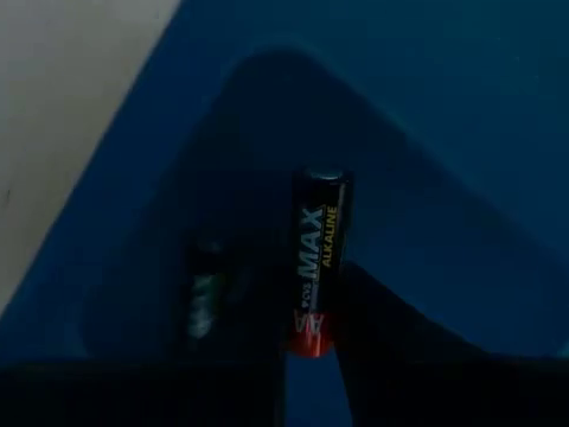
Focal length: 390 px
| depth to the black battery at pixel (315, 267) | 87 millimeters |
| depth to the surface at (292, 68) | 105 millimeters |
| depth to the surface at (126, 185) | 101 millimeters |
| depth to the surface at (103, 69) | 93 millimeters |
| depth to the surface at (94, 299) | 107 millimeters |
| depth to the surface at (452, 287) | 140 millimeters |
